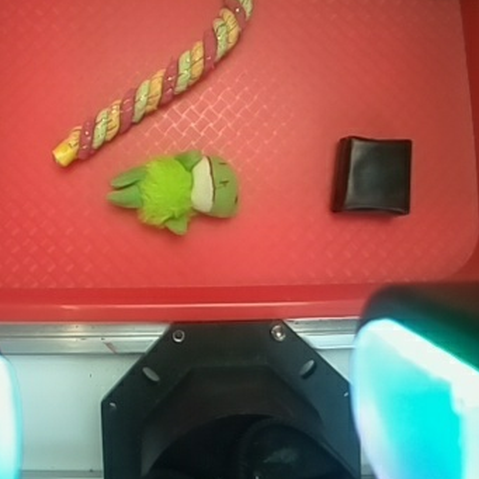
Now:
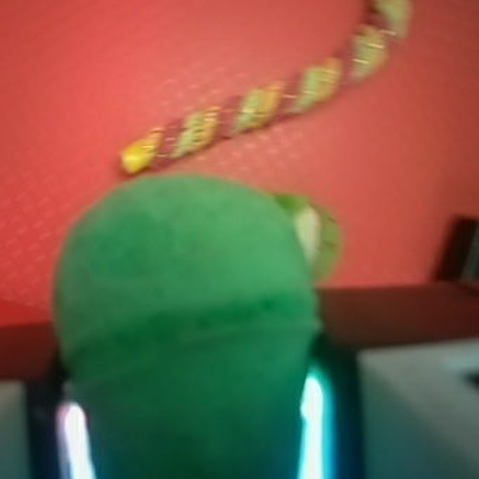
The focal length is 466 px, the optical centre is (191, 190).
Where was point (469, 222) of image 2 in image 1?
[347, 143]
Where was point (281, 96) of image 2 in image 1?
[164, 80]
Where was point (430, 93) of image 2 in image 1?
[292, 47]
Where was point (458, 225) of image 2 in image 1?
[340, 147]
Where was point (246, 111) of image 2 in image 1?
[140, 98]
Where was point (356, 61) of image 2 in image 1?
[218, 38]
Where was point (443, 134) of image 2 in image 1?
[310, 77]
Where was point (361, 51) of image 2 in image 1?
[219, 30]
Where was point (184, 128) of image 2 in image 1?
[97, 122]
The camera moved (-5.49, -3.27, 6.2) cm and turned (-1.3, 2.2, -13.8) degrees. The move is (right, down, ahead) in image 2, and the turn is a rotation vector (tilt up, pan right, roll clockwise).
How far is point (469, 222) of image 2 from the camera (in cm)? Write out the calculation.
In image 1: (347, 143)
Lens distortion: too large to triangulate
Estimated depth ≈ 24.4 cm
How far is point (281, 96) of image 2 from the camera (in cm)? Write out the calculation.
In image 1: (164, 80)
Lens distortion: small
With the camera's turn undone = (164, 80) rotated by (1.3, -2.2, 13.8) degrees = (175, 63)
Parallax in x = 175 - 281 = -106 px
Pixels from centre = 175 - 191 = -16 px
Depth = (focal length × move right - pixels from centre × move ahead) / parallax = (466 × (-5.49) - (-16) × 6.2) / (-106) = (-2558.34 - (-99.2)) / (-106) = -2459.14 / (-106) = 23.2 cm
